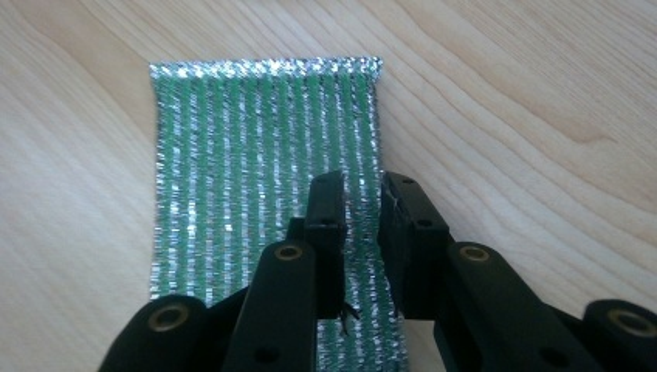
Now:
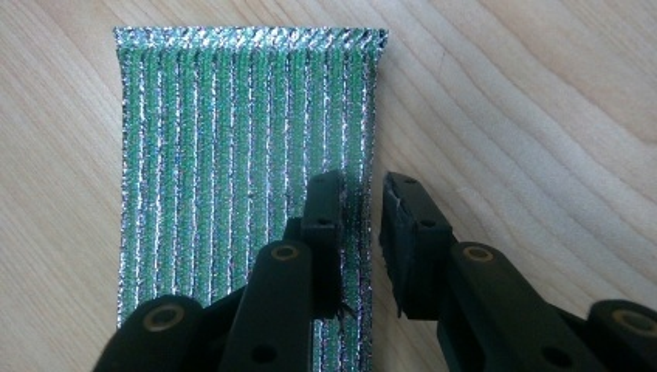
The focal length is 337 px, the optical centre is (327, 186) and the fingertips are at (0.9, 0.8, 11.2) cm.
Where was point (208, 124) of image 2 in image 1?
[237, 136]
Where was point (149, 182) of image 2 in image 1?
[183, 189]
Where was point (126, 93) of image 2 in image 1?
[162, 114]
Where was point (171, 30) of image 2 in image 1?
[200, 63]
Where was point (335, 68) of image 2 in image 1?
[344, 86]
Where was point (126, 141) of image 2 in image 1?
[161, 155]
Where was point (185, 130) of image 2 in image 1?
[216, 142]
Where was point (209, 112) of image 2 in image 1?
[238, 126]
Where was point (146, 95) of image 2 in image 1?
[180, 114]
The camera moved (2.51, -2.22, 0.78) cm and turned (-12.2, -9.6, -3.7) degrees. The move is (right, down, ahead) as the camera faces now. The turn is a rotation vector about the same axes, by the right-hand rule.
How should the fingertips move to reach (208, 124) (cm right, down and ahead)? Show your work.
In image 1: (237, 136)
Lens distortion: small
Corrected for the turn = (237, 136) rotated by (12.2, 9.6, 3.7) degrees = (298, 58)
Shift in x = 298 - 208 = 90 px
Pixels from centre = 298 - 327 = -29 px
Depth = (focal length * move right - pixels from centre * move ahead) / shift = (337 * 2.51 - (-29) * 0.78) / 90 = (845.87 - (-22.62)) / 90 = 868.49 / 90 = 9.6 cm
Right of the camera = (x - centre x) * depth / focal length = (208 - 327) * 9.6 / 337 = -3.4 cm
Down from the camera = (y - centre y) * depth / focal length = (124 - 186) * 9.6 / 337 = -1.8 cm
Offset = (right, down, depth) - fingertips = (-3.4, -1.8, 9.6) - (0.9, 0.8, 11.2) = (-4.3, -2.6, -1.6) cm
Between the fingers? no
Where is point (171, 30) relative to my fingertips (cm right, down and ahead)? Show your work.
In image 1: (200, 63)
Lens distortion: small
Corrected for the turn = (200, 63) rotated by (12.2, 9.6, 3.7) degrees = (262, -25)
Shift in x = 262 - 171 = 91 px
Pixels from centre = 262 - 327 = -65 px
Depth = (focal length * move right - pixels from centre * move ahead) / shift = (337 * 2.51 - (-65) * 0.78) / 91 = (845.87 - (-50.7)) / 91 = 896.57 / 91 = 9.9 cm
Right of the camera = (x - centre x) * depth / focal length = (171 - 327) * 9.9 / 337 = -4.6 cm
Down from the camera = (y - centre y) * depth / focal length = (30 - 186) * 9.9 / 337 = -4.6 cm
Offset = (right, down, depth) - fingertips = (-4.6, -4.6, 9.9) - (0.9, 0.8, 11.2) = (-5.5, -5.4, -1.3) cm
Between the fingers? no
